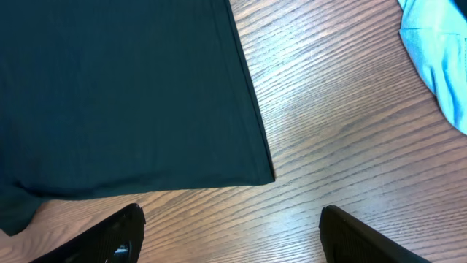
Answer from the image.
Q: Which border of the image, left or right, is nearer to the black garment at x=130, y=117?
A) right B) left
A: B
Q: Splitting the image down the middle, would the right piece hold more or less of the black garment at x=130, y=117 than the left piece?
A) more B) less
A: B
